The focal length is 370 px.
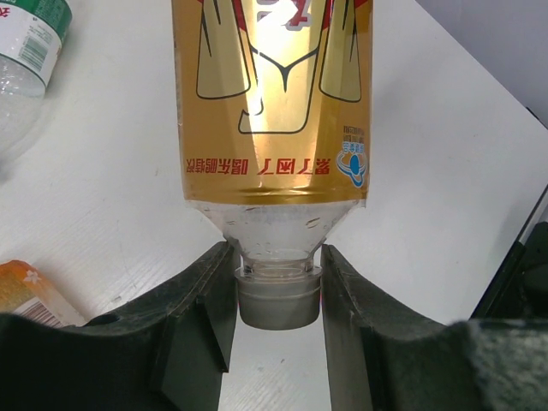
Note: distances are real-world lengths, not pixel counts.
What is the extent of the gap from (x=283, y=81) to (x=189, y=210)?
0.31m

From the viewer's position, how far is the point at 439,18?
0.60 meters

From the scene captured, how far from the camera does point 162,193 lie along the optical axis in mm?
389

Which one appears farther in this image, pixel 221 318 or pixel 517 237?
pixel 517 237

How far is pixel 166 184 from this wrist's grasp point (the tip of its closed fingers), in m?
0.27

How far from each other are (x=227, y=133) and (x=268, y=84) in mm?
16

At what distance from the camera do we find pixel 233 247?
0.429 ft

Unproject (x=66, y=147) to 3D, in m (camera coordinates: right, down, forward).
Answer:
(-0.208, -0.058, 0.381)

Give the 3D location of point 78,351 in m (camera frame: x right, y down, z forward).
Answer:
(-0.022, 0.017, 0.043)

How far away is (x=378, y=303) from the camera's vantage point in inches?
3.32

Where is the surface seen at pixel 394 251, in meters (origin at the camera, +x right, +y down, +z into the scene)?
(0.143, 0.054, 0.434)

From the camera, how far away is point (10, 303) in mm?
278

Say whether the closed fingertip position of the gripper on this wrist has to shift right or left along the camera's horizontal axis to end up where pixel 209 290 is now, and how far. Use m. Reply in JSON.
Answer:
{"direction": "left", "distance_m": 0.018}

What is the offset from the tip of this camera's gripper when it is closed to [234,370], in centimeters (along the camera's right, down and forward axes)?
(-4.0, 14.0, 20.6)

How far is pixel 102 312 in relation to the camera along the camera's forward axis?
0.34 meters

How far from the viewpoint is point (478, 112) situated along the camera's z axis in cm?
53.6

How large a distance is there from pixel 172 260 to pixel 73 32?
0.915 ft

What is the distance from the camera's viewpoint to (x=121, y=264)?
0.36 metres

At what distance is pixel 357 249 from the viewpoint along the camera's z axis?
42.3 centimetres

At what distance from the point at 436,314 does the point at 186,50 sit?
42.2 centimetres

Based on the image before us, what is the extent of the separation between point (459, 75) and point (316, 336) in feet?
1.45

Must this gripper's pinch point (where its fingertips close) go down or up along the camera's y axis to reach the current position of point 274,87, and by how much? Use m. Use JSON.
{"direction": "up", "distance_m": 0.048}

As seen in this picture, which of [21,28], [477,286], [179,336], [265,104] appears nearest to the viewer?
[179,336]

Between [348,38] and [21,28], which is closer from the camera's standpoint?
[348,38]

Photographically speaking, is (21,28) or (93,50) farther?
(93,50)

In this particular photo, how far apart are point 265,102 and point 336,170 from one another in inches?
1.08

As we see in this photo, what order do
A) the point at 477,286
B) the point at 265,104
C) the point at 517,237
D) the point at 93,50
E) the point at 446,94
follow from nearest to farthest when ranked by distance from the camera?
1. the point at 265,104
2. the point at 93,50
3. the point at 477,286
4. the point at 517,237
5. the point at 446,94
